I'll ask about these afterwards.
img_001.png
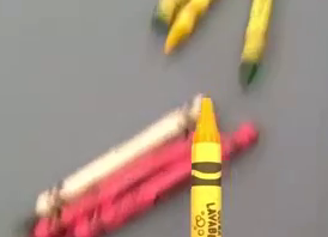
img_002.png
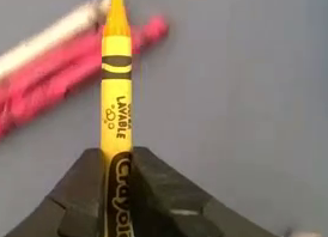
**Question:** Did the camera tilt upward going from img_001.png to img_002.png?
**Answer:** No.

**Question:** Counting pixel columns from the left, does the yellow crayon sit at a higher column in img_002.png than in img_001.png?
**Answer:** No.

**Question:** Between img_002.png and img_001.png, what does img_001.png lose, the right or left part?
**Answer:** Right.

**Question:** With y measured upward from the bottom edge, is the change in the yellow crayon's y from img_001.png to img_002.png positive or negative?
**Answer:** Positive.

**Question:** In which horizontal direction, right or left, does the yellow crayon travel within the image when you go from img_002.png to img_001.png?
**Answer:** Right.

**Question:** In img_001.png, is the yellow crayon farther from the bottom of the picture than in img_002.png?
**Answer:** No.

